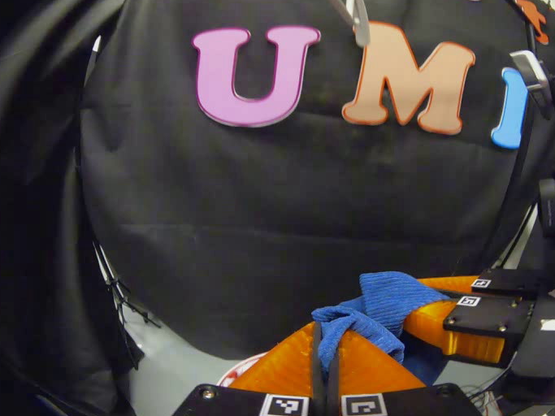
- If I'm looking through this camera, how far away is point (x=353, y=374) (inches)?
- 3.0 inches.
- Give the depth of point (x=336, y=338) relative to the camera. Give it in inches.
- 4.3 inches.
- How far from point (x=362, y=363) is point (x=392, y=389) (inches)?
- 0.9 inches.
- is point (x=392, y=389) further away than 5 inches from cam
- No.
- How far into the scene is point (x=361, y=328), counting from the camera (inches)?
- 4.8 inches.
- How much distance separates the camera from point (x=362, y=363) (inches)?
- 3.3 inches.
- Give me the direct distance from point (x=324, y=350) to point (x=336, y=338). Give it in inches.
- 0.5 inches.
